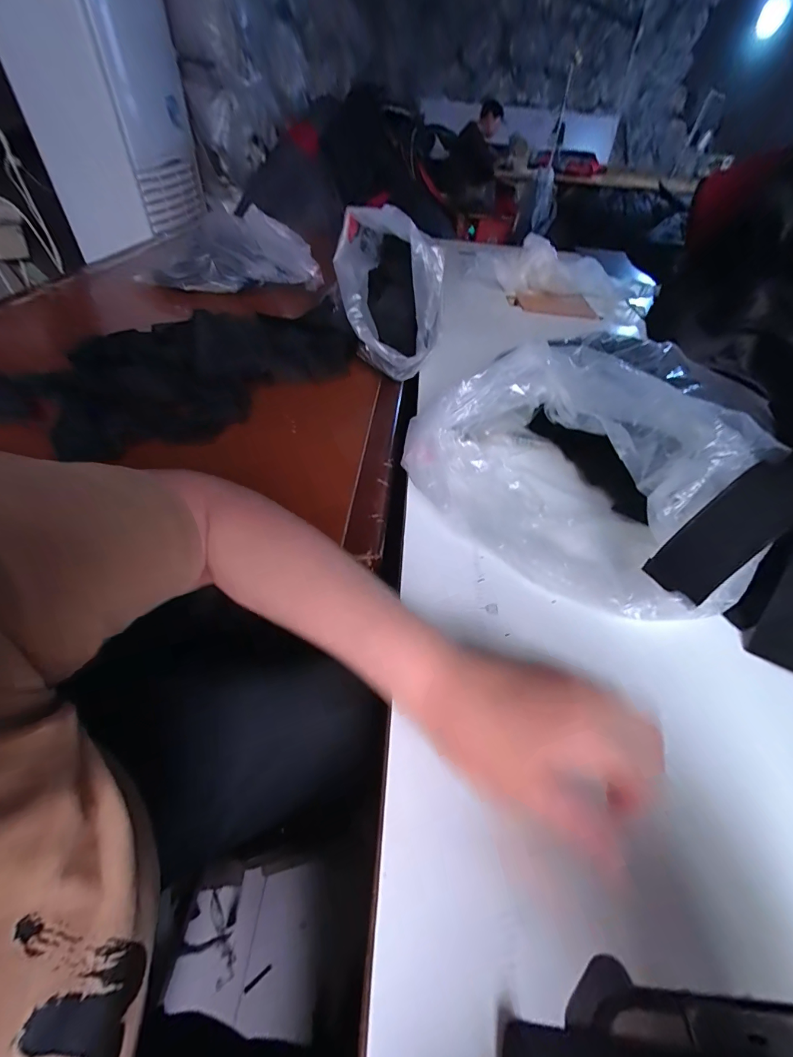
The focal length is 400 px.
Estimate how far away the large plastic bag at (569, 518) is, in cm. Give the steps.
Edges: (404, 448), (781, 448)
Physical span: about 38.8 cm
Span in the image = 781 - 404 = 377 px
Distance = focal length * physical span / span in the image = 400 * 38.8 / 377 = 41.2 cm
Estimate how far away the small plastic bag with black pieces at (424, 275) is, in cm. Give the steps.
Edges: (388, 205), (388, 377)
Physical span: about 25.3 cm
Span in the image = 377 - 205 = 172 px
Distance = focal length * physical span / span in the image = 400 * 25.3 / 172 = 58.8 cm
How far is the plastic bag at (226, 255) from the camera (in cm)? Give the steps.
Edges: (150, 272), (319, 266)
Physical span: about 34.1 cm
Span in the image = sqrt((319 - 150)^2 + (272 - 266)^2) = 169 px
Distance = focal length * physical span / span in the image = 400 * 34.1 / 169 = 80.7 cm
